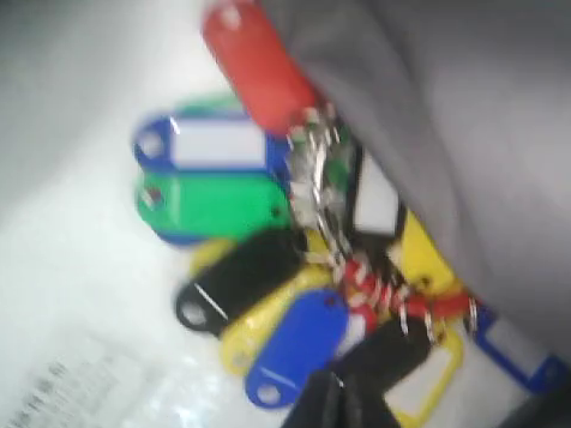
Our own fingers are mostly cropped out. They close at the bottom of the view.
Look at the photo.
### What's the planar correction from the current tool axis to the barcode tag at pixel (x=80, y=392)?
Left 8.3 centimetres and down 3.5 centimetres.

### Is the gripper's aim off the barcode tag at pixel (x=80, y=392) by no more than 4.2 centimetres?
nope

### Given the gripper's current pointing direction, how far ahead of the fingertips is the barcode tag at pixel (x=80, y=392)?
Approximately 6.6 centimetres.

